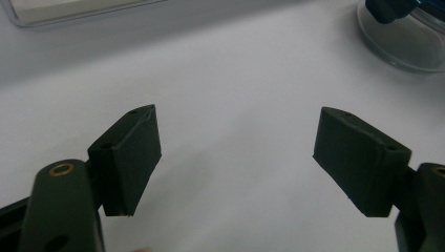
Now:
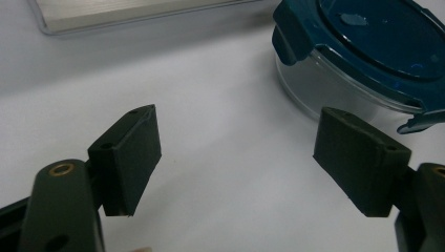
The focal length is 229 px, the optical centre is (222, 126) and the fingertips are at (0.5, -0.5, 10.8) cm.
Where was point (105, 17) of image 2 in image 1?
[84, 5]
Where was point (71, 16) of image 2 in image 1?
[45, 5]
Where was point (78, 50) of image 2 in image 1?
[55, 43]
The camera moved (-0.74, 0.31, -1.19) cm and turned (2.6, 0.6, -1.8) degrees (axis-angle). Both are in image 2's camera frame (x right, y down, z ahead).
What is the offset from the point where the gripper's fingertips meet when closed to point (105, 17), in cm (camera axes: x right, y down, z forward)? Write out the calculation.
In image 1: (84, 5)
Lens distortion: small
Without the rotation = (84, 5) rotated by (-2.6, -0.6, 1.8) degrees = (88, 13)
Shift in x = 88 - 105 = -17 px
Pixels from centre = 88 - 222 = -134 px
Depth = (focal length * move right - pixels from centre * move ahead) / shift = (229 * (-0.74) - (-134) * (-1.19)) / (-17) = (-169.46 - 159.46) / (-17) = -328.92 / (-17) = 19.3 cm
Right of the camera: about -10.0 cm
Down from the camera: about -9.3 cm
Offset = (right, down, depth) - fingertips = (-10.0, -9.3, 19.3) - (0.5, -0.5, 10.8) = (-10.5, -8.8, 8.5) cm
Between the fingers? no
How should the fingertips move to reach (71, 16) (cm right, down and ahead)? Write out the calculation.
In image 1: (45, 5)
Lens distortion: small
Without the rotation = (45, 5) rotated by (-2.6, -0.6, 1.8) degrees = (49, 12)
Shift in x = 49 - 71 = -22 px
Pixels from centre = 49 - 222 = -173 px
Depth = (focal length * move right - pixels from centre * move ahead) / shift = (229 * (-0.74) - (-173) * (-1.19)) / (-22) = (-169.46 - 205.87) / (-22) = -375.33 / (-22) = 17.1 cm
Right of the camera: about -11.4 cm
Down from the camera: about -8.3 cm
Offset = (right, down, depth) - fingertips = (-11.4, -8.3, 17.1) - (0.5, -0.5, 10.8) = (-11.9, -7.8, 6.3) cm
Between the fingers? no
